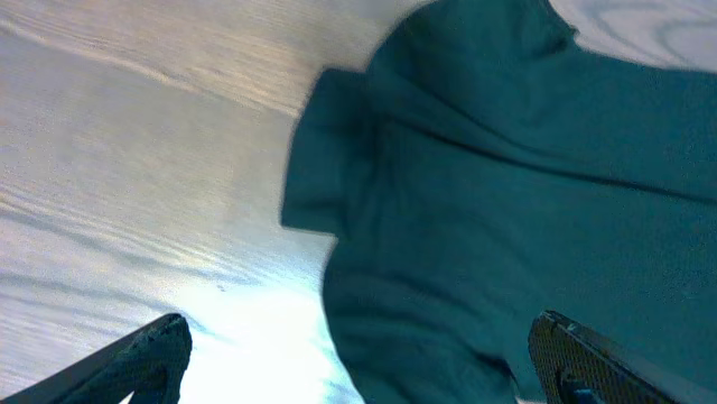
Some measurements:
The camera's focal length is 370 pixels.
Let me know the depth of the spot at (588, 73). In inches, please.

17.3 inches

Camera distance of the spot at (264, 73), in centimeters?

41.5 centimeters

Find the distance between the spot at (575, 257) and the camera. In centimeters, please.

41.2 centimeters

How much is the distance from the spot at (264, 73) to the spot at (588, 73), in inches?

15.3 inches

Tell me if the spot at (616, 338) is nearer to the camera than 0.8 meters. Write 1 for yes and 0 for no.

1

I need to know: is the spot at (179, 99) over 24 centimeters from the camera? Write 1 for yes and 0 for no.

1

